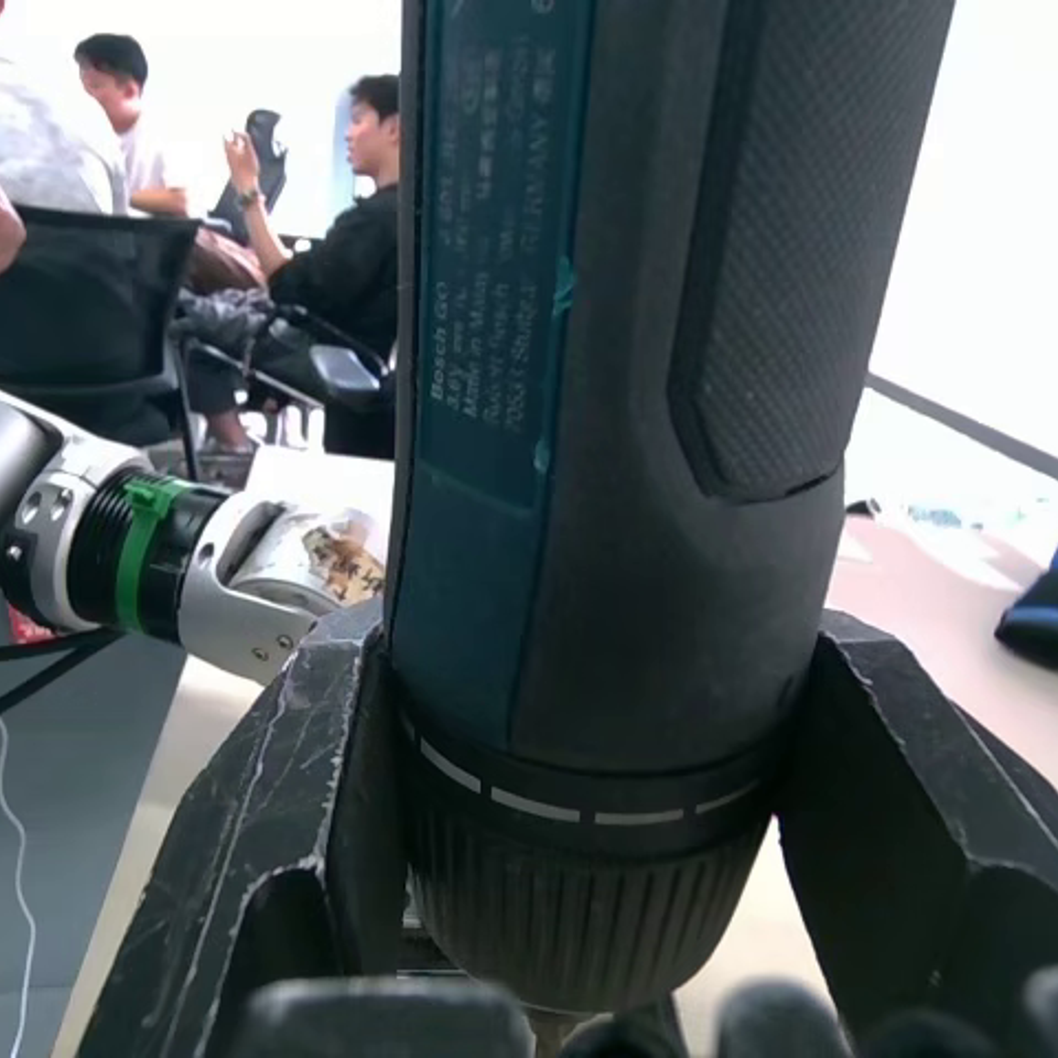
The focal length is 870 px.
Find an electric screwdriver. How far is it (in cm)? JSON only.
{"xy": [655, 188], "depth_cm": 5.4}
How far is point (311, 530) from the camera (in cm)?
28.8
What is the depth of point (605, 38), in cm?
5.2
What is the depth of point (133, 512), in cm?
28.6
